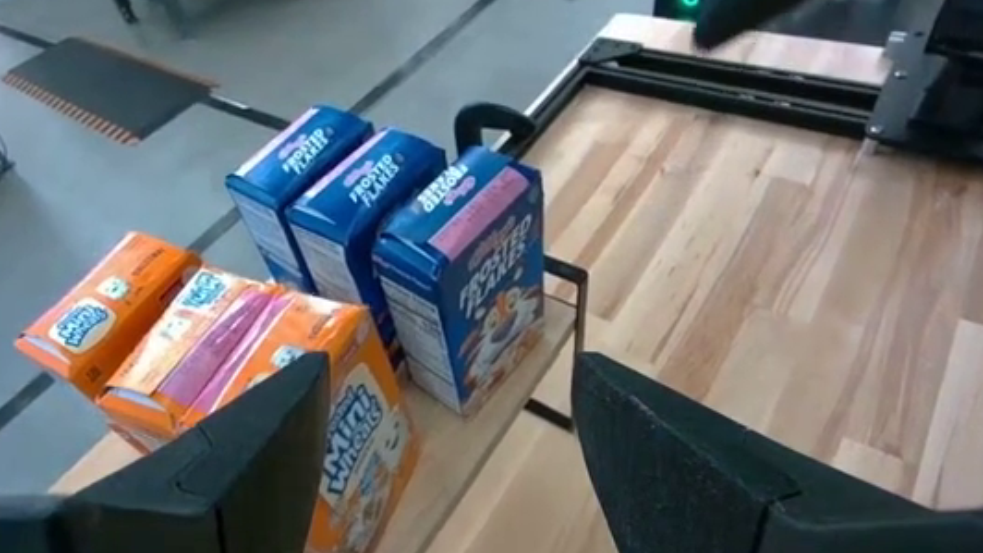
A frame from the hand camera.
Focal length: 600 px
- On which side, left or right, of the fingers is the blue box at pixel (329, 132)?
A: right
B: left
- B: left
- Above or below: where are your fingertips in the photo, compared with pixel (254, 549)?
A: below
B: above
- B: above
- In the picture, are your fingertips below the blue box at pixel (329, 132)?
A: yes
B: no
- A: yes
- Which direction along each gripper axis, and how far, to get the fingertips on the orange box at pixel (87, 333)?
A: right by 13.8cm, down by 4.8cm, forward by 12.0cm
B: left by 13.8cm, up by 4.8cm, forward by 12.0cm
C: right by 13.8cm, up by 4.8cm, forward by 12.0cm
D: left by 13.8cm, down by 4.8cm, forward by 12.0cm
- D: left by 13.8cm, down by 4.8cm, forward by 12.0cm
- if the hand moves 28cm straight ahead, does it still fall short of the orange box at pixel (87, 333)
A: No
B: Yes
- A: No
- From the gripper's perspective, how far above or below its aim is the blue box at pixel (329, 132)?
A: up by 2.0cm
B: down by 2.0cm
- A: up by 2.0cm
